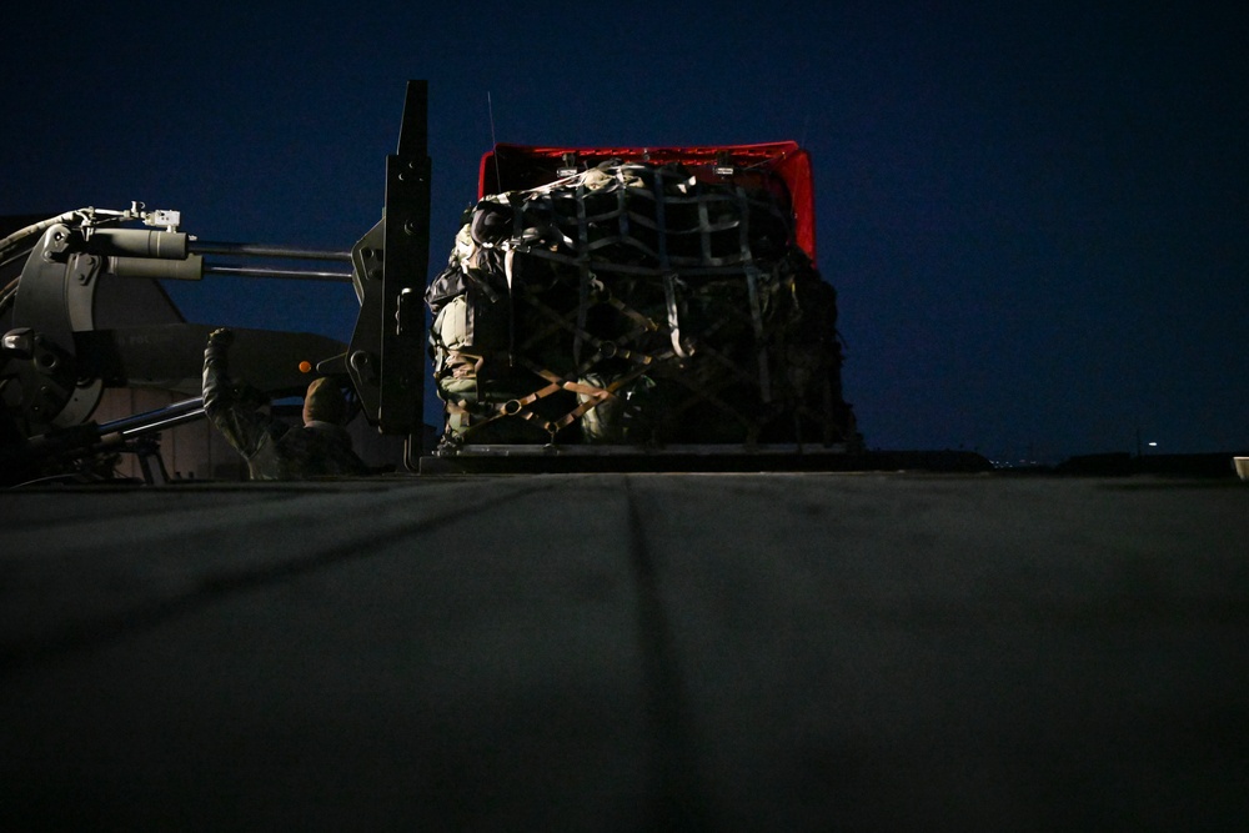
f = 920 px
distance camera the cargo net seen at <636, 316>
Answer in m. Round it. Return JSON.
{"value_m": 4.45}
